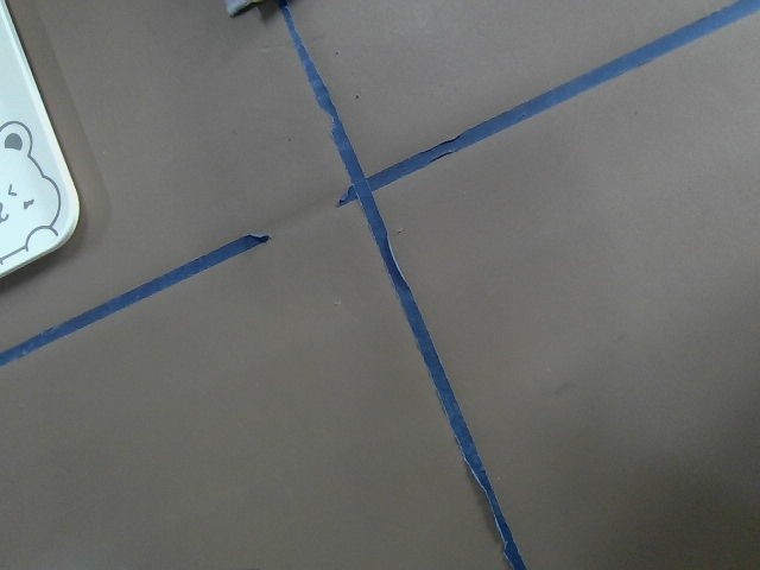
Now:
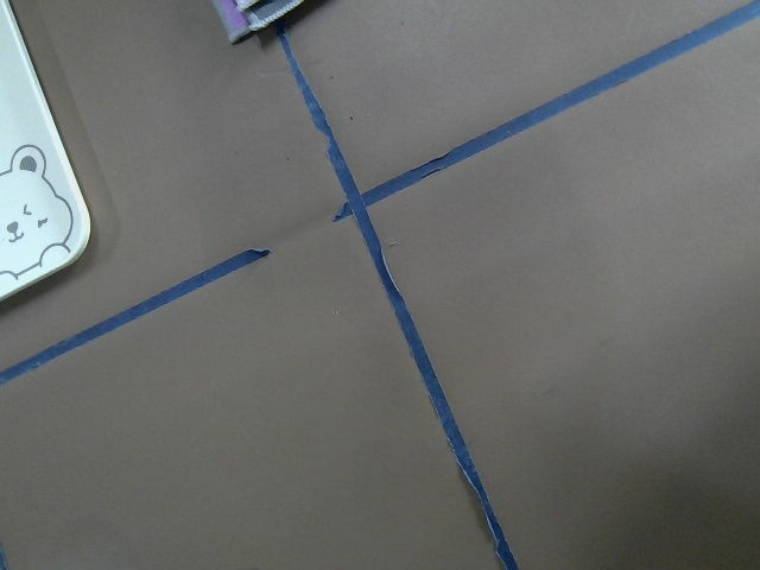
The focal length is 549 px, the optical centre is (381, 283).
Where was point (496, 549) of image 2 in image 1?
[504, 550]
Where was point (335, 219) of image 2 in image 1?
[339, 203]
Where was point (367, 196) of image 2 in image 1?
[373, 180]
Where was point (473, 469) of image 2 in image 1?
[481, 468]
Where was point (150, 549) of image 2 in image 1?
[141, 546]
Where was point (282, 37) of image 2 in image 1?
[284, 9]
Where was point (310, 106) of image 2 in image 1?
[314, 83]
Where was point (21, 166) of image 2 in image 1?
[6, 144]
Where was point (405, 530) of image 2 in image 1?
[409, 530]
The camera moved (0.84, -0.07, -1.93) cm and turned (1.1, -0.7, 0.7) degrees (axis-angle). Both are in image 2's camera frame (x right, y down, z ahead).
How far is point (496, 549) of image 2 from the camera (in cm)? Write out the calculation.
Same point in image 1: (504, 550)
Lens distortion: small
Without the rotation = (504, 550) rotated by (-1.1, 0.7, -0.7) degrees = (516, 562)
Parallax in x = 516 - 496 = 20 px
Pixels from centre = 516 - 381 = 135 px
Depth = (focal length · move right - pixels from centre · move ahead) / parallax = (549 · 0.84 - 135 · (-1.93)) / 20 = (461.16 - (-260.55)) / 20 = 721.71 / 20 = 36.1 cm
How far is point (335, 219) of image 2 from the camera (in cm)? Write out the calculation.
Same point in image 1: (339, 203)
Lens distortion: small
Without the rotation = (339, 203) rotated by (-1.1, 0.7, -0.7) degrees = (345, 214)
Parallax in x = 345 - 335 = 10 px
Pixels from centre = 345 - 381 = -36 px
Depth = (focal length · move right - pixels from centre · move ahead) / parallax = (549 · 0.84 - (-36) · (-1.93)) / 10 = (461.16 - 69.48) / 10 = 391.68 / 10 = 39.2 cm
